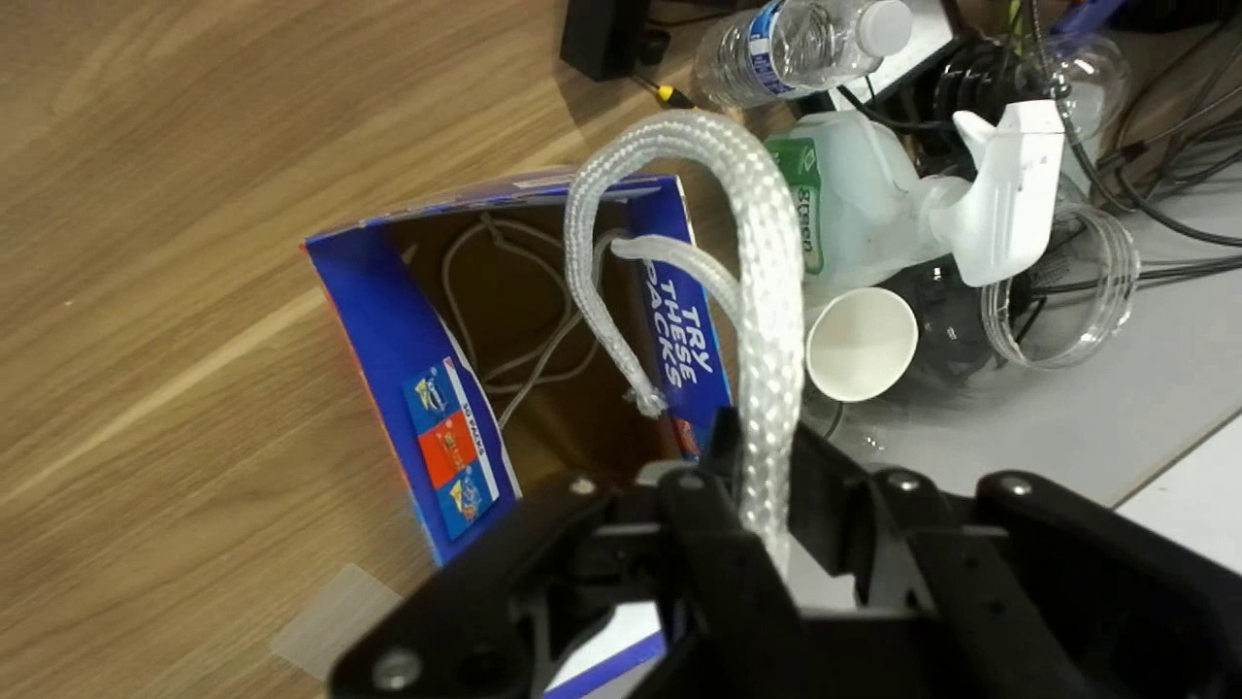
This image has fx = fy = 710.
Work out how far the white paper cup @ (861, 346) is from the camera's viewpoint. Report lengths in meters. The white paper cup @ (861, 346) sits about 0.556 m away.
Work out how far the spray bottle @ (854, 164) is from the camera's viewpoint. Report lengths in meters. The spray bottle @ (854, 164) sits about 0.467 m away.
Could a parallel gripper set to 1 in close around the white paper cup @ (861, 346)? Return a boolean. False
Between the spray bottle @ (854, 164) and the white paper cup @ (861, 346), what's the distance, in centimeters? I get 15.2 cm.
